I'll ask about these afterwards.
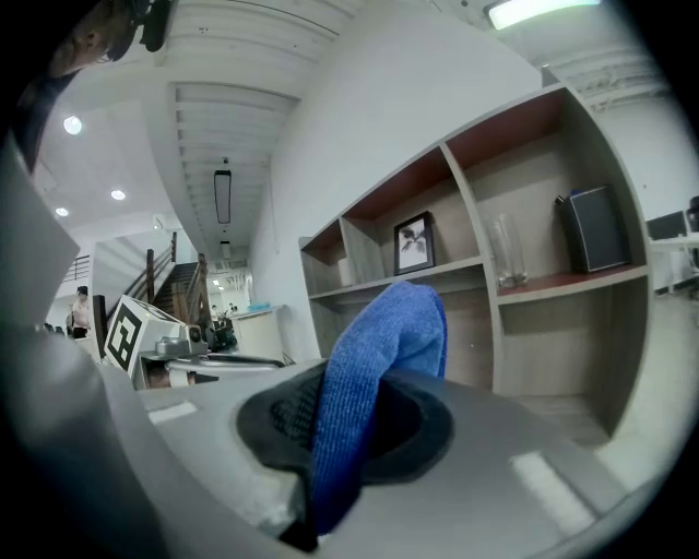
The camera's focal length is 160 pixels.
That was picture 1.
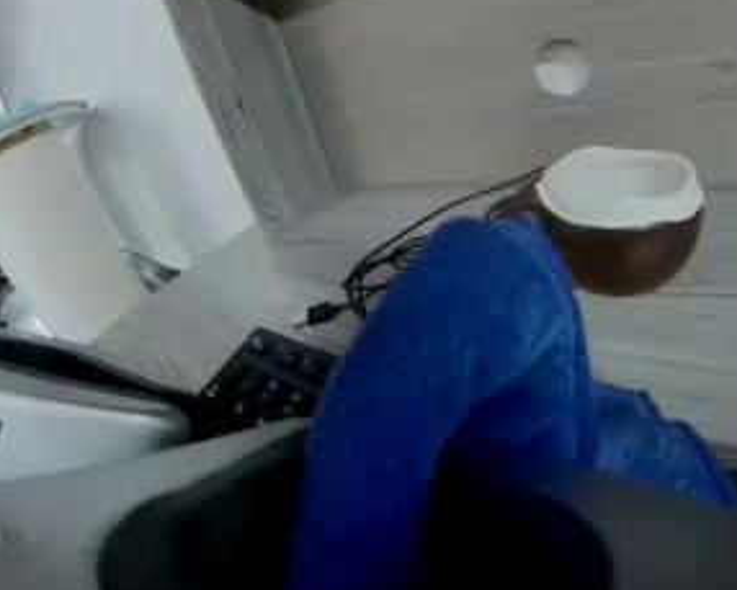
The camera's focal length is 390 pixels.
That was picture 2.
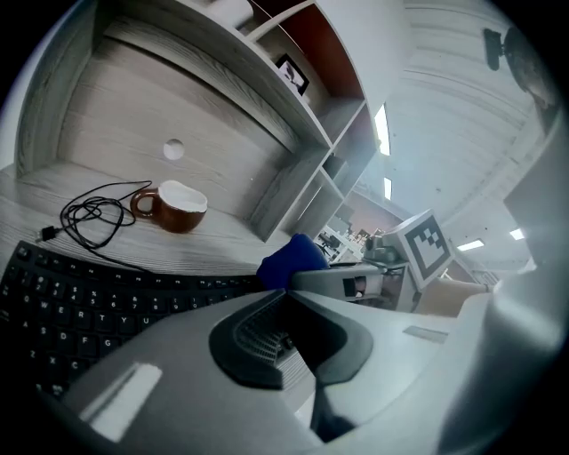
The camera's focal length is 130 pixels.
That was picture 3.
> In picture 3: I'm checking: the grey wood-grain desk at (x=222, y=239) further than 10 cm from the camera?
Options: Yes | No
Yes
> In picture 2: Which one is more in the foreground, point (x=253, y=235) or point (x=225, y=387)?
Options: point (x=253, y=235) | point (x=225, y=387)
point (x=225, y=387)
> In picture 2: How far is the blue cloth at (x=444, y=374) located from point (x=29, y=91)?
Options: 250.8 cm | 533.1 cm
250.8 cm
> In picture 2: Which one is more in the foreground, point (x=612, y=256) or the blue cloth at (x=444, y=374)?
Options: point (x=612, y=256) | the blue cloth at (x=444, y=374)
the blue cloth at (x=444, y=374)
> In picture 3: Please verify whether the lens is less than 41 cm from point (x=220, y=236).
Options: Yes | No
Yes
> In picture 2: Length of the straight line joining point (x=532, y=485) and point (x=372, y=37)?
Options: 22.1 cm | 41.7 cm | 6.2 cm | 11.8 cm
41.7 cm
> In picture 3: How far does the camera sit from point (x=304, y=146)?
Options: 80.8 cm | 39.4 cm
39.4 cm
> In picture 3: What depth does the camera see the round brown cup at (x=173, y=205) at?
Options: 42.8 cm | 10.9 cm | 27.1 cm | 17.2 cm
17.2 cm
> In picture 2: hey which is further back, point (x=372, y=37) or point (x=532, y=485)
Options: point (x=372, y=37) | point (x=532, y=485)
point (x=372, y=37)
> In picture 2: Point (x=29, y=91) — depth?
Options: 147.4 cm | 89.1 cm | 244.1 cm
147.4 cm
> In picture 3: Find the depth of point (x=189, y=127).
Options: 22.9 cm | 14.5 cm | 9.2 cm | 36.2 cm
22.9 cm
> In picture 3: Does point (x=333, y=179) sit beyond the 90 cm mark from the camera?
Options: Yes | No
No
